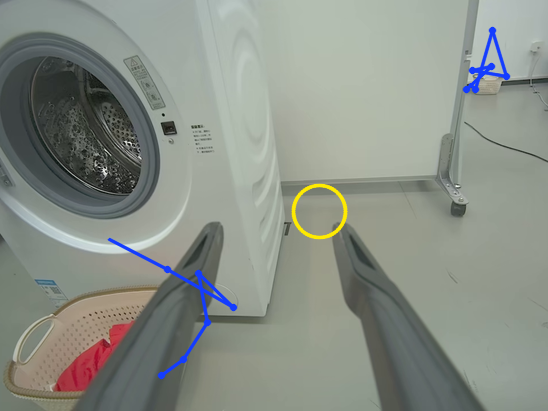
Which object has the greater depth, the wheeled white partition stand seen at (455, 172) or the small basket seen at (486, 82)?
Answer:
the small basket
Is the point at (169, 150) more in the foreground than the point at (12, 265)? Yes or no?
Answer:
yes
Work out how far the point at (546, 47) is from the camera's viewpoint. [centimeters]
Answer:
261.9cm
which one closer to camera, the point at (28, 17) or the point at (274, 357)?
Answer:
the point at (28, 17)
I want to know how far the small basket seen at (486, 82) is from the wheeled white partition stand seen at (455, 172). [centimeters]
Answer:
208.2cm
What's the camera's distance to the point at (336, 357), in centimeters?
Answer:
55.2cm
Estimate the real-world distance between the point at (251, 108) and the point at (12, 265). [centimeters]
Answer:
110.2cm
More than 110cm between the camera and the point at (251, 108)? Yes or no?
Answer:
no
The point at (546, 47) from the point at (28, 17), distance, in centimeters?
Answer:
379.4cm
